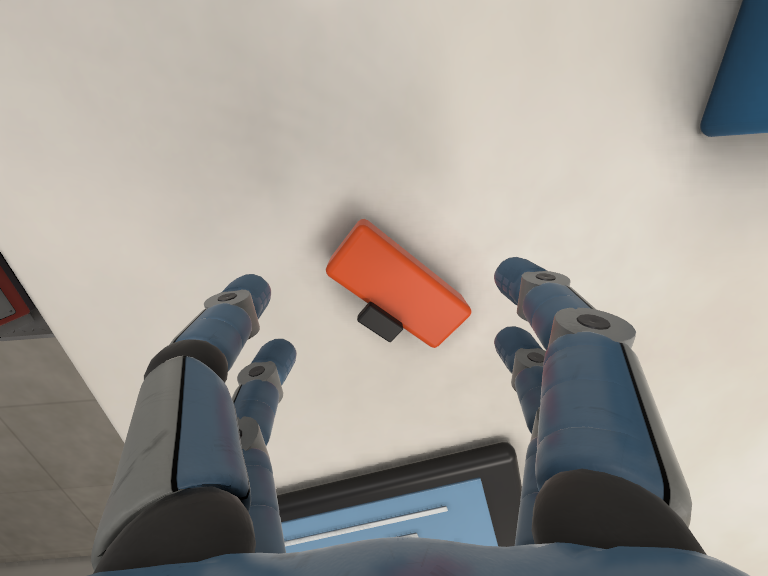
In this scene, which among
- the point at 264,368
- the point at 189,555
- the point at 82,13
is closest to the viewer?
the point at 189,555

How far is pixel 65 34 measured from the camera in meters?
0.177

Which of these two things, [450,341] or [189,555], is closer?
[189,555]

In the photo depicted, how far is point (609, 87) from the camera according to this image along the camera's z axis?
0.199m

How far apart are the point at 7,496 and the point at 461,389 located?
2700mm

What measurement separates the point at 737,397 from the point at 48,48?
0.714 meters

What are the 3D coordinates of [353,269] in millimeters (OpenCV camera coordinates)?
(-23, -14, 210)

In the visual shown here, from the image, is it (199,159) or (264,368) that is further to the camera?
(199,159)

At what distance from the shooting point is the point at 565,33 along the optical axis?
7.31 inches

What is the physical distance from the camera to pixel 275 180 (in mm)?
216

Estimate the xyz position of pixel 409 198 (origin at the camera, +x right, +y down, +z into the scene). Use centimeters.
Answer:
(2.1, -7.2, 22.5)

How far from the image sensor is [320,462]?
0.350 meters

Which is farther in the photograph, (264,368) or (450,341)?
(450,341)

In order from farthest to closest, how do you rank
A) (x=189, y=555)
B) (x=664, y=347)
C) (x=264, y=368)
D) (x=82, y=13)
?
1. (x=664, y=347)
2. (x=82, y=13)
3. (x=264, y=368)
4. (x=189, y=555)

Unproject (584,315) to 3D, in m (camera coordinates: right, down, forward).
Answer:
(0.055, 0.008, 0.076)

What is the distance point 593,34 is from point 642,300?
0.756 ft

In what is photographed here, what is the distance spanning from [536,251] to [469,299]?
0.072 meters

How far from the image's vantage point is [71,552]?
1777mm

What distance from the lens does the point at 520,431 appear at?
340 millimetres

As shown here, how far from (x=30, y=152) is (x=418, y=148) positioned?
0.931 feet

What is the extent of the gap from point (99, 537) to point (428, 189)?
229 millimetres

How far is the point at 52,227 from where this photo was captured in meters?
0.224

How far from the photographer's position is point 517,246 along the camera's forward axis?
244 mm
